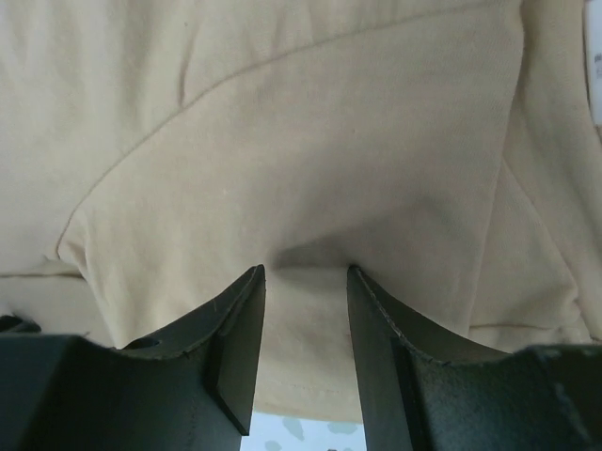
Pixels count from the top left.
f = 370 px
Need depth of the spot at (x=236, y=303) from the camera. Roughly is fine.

10 centimetres.

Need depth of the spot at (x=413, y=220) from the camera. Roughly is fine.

13 centimetres.

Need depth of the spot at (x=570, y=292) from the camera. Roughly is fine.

13 centimetres.

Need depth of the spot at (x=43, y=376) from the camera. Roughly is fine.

3 centimetres.

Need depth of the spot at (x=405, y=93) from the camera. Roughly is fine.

11 centimetres.

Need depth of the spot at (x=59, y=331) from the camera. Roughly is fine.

26 centimetres.

